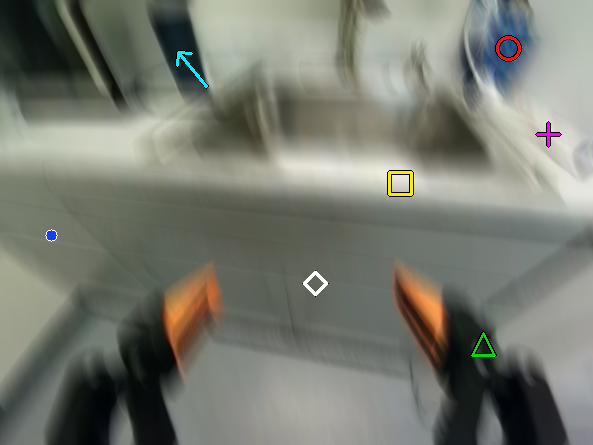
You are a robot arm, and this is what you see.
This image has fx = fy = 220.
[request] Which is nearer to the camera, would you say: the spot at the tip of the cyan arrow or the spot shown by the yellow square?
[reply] the spot shown by the yellow square
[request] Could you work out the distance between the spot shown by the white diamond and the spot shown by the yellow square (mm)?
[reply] around 306 millimeters
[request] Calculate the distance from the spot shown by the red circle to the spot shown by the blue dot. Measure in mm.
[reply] around 1223 millimeters
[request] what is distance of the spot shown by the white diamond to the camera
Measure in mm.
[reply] around 521 millimeters
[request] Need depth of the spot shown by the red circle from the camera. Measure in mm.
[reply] around 476 millimeters
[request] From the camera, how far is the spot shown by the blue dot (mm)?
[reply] around 583 millimeters
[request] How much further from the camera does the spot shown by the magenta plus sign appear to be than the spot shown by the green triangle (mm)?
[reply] around 249 millimeters
